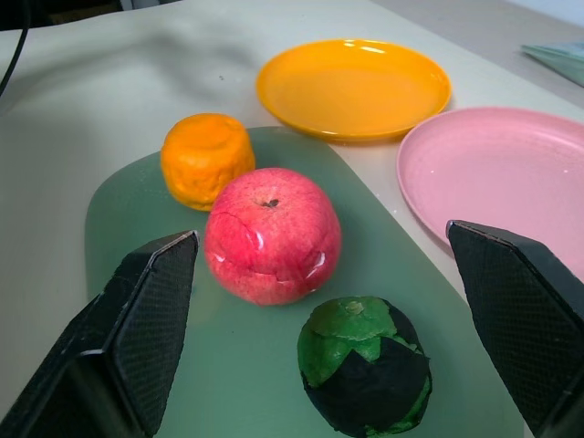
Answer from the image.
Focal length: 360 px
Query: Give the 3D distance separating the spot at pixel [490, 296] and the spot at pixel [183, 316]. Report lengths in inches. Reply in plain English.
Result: Around 2.8 in.
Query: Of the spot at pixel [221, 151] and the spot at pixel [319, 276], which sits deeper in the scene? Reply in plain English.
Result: The spot at pixel [221, 151], I'd say.
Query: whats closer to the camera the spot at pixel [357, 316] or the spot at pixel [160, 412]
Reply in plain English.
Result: The spot at pixel [160, 412] is closest.
